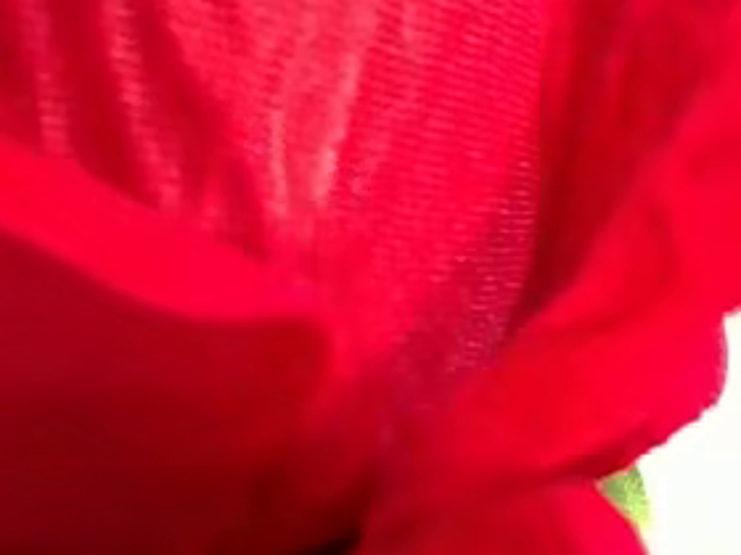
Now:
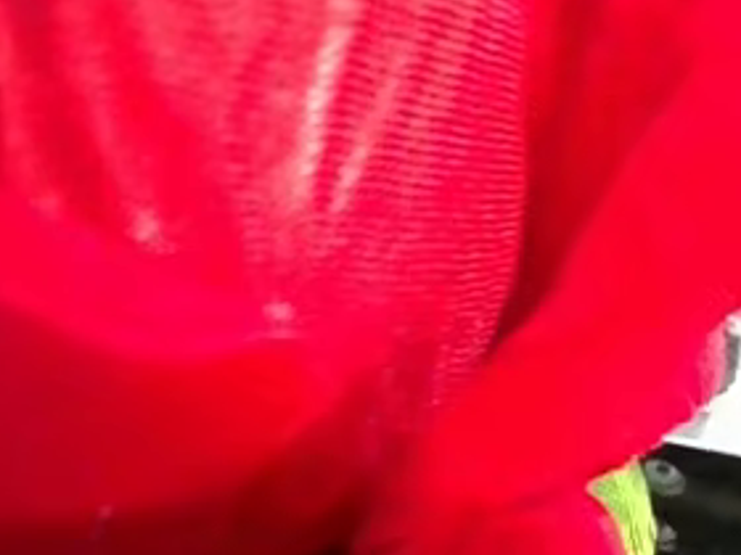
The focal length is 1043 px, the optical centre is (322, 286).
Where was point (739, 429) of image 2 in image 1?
out of view
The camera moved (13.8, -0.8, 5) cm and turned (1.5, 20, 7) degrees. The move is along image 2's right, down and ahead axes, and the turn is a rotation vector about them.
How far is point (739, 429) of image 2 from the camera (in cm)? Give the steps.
Same point in image 1: out of view, so can't triangulate
Depth ~ 19.2 cm
